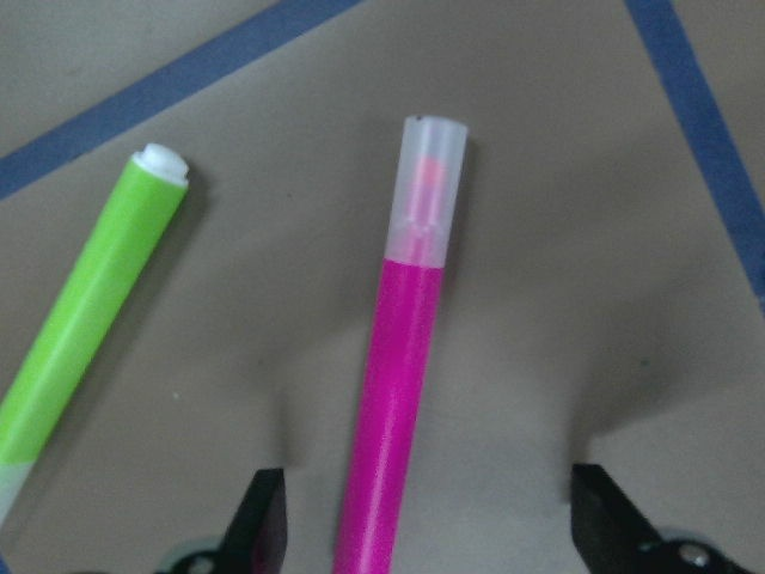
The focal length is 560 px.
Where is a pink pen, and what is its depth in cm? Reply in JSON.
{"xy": [402, 395], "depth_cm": 14.1}
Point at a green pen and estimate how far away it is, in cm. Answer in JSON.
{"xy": [90, 311], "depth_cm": 14.5}
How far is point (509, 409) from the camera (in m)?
0.149
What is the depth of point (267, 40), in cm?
14.5
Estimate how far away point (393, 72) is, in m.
0.143
